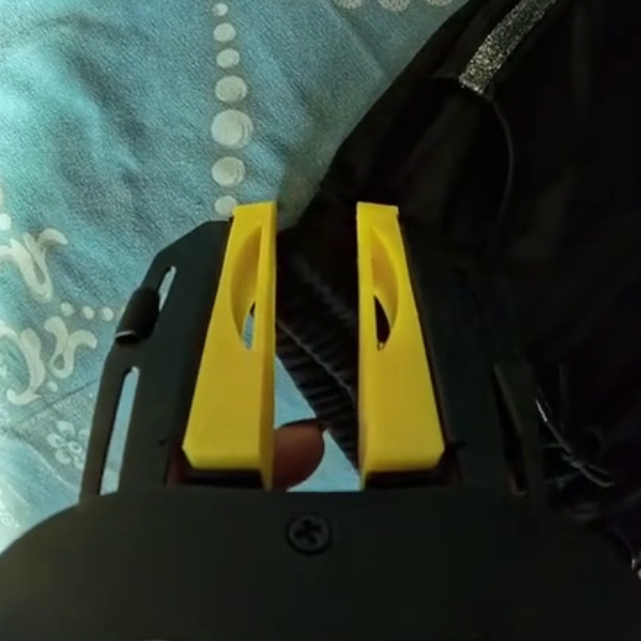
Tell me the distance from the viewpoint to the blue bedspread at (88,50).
Approximately 0.17 metres
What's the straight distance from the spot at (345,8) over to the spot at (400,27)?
Approximately 0.03 metres
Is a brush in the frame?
No
